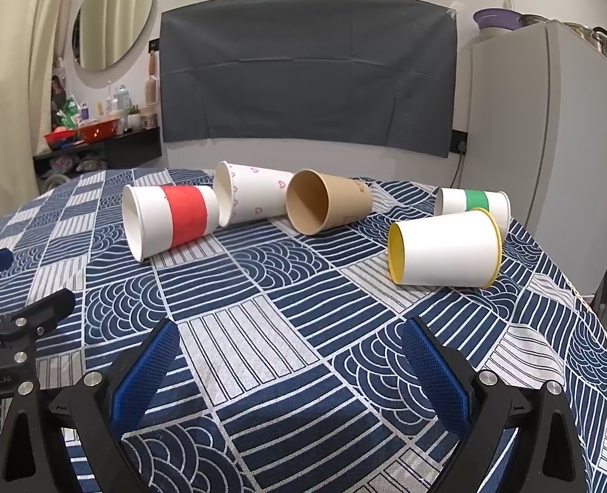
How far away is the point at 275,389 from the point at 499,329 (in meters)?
0.18

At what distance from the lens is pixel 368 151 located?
953 millimetres

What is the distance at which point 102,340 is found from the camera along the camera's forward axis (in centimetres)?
15.0

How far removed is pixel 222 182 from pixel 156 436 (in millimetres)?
279

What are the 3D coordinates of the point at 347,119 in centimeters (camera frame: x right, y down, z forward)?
(15.9, -44.8, 90.2)

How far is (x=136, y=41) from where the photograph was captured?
80.3 cm

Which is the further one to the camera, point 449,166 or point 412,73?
point 449,166

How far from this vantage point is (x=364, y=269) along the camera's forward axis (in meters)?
0.26

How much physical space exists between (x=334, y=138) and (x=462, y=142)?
0.50 meters

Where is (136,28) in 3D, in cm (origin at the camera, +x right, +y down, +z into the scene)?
(-71.4, -96.3, 76.0)

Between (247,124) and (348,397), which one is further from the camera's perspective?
(247,124)

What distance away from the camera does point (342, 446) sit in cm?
11.1

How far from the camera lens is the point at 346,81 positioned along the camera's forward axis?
834mm

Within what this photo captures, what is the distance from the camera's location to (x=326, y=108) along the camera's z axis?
0.89 m

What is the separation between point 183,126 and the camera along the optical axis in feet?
3.23

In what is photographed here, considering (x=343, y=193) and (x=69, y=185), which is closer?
(x=343, y=193)

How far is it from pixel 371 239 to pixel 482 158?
0.75 metres

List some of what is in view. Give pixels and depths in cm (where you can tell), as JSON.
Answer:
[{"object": "green-band cup", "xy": [474, 204]}, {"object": "desk", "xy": [242, 330], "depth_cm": 18.0}, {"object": "fridge", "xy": [557, 145]}]
